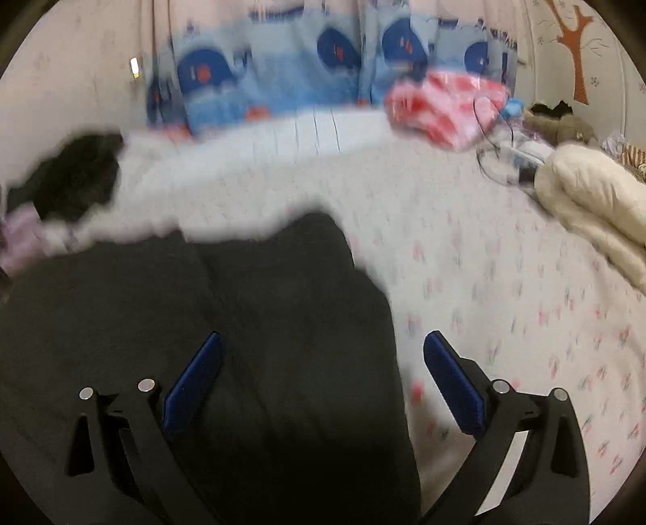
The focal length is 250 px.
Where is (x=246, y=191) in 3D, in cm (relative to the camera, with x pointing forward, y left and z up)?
(41.7, 13.3, 12.7)

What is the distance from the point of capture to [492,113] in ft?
1.610

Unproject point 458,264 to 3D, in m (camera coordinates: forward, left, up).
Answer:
(0.209, -0.129, -0.002)

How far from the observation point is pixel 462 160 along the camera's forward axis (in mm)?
429

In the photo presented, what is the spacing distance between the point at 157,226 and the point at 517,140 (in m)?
0.872

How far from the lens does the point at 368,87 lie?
0.674 m

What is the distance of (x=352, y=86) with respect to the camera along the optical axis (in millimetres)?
795

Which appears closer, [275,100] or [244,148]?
[244,148]

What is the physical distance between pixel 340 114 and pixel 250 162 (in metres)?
0.313

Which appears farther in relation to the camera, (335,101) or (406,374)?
(335,101)

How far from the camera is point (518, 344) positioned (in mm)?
136

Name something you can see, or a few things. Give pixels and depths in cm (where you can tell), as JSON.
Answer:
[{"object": "bare sheet", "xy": [504, 306], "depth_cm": 16.3}, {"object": "cream blanket", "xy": [594, 202]}, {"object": "black jacket", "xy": [242, 322]}]

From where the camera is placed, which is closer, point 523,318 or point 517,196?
point 523,318

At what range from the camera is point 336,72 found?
0.742m

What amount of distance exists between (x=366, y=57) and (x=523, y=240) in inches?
30.27

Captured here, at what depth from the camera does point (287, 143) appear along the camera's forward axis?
0.583 meters

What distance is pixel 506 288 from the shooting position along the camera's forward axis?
176mm

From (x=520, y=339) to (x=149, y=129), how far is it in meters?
1.277
